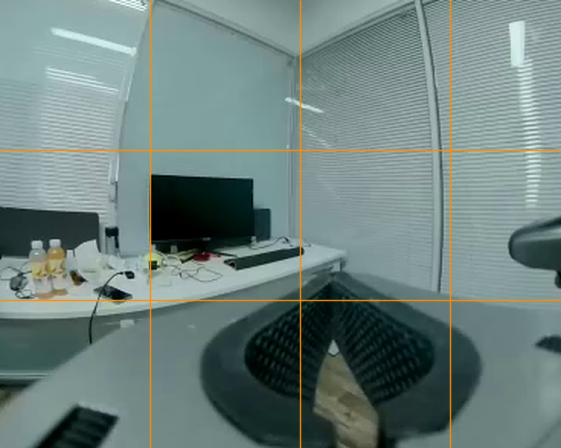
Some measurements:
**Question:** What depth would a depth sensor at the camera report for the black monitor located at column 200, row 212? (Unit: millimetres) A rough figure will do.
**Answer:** around 1321 millimeters

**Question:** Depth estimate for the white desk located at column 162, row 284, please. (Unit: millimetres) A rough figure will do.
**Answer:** around 950 millimeters

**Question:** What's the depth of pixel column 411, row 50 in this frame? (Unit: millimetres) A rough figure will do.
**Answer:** around 735 millimeters

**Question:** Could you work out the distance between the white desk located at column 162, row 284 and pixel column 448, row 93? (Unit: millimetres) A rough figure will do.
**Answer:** around 1425 millimeters

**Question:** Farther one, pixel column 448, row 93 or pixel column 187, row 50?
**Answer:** pixel column 187, row 50

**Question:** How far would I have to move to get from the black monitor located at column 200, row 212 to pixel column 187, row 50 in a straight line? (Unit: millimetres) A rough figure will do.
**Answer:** around 1014 millimeters

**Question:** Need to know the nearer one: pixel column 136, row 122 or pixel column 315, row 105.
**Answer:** pixel column 136, row 122

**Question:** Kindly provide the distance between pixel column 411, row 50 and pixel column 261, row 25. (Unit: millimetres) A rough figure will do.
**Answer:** around 1191 millimeters

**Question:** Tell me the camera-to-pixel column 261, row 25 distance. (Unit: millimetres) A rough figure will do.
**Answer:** around 1313 millimeters

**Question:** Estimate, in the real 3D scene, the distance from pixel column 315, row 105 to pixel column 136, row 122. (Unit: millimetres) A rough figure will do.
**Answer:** around 1117 millimeters

